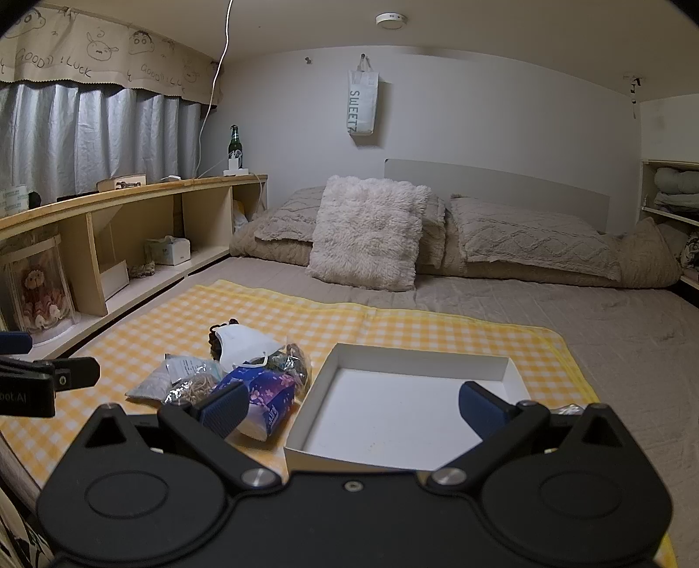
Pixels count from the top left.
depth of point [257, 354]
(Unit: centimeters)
53.2 cm
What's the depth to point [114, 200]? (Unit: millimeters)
578 mm
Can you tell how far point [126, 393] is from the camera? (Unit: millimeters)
408 mm
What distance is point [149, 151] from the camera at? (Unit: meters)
0.994 m
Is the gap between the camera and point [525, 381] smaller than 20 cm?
no
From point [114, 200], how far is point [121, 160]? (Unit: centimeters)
46.3 cm
